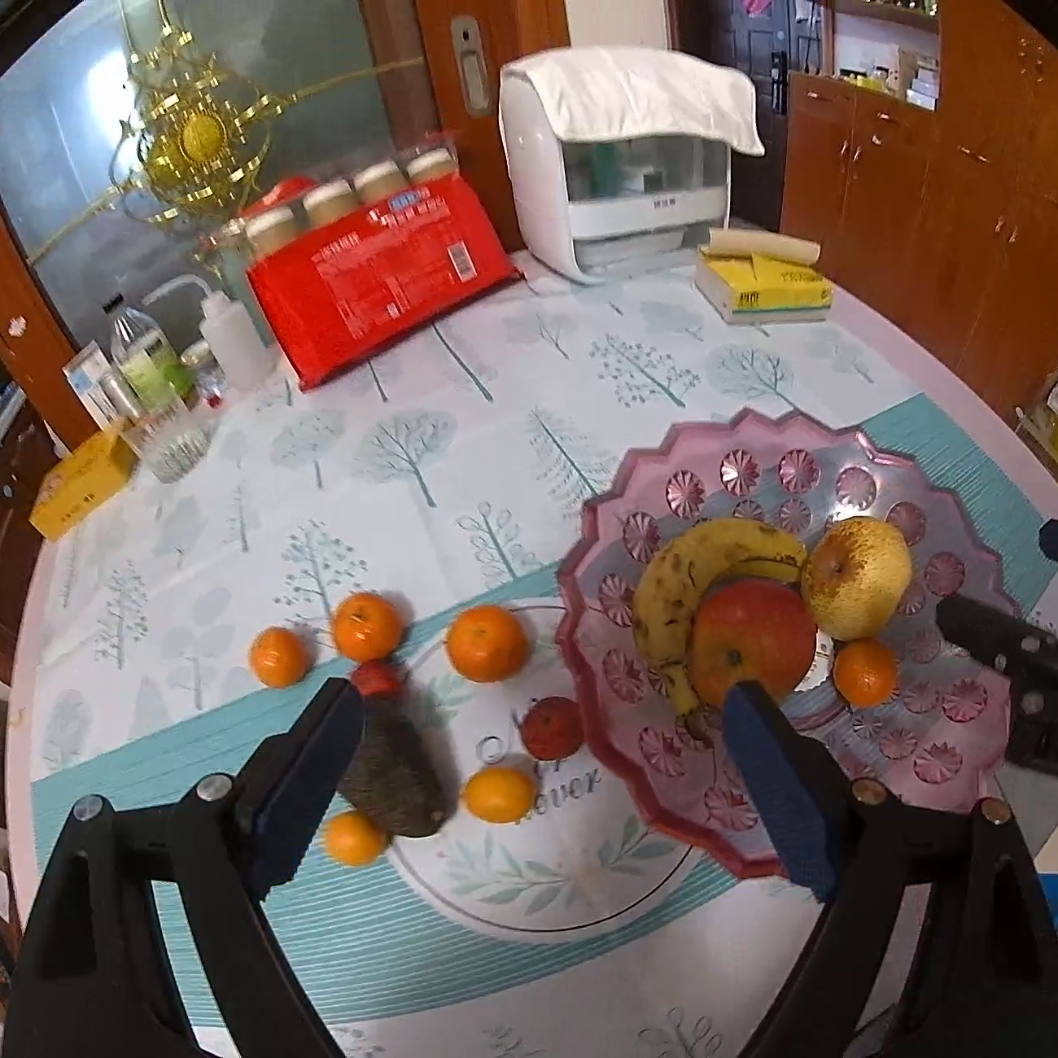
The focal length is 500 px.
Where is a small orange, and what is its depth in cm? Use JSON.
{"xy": [487, 644], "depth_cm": 26.8}
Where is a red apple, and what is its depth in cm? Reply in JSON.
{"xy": [754, 630], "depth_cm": 22.4}
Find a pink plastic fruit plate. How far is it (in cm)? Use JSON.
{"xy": [935, 744], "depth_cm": 19.0}
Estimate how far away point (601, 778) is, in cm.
25.0
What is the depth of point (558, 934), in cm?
20.3
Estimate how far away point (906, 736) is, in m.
0.208
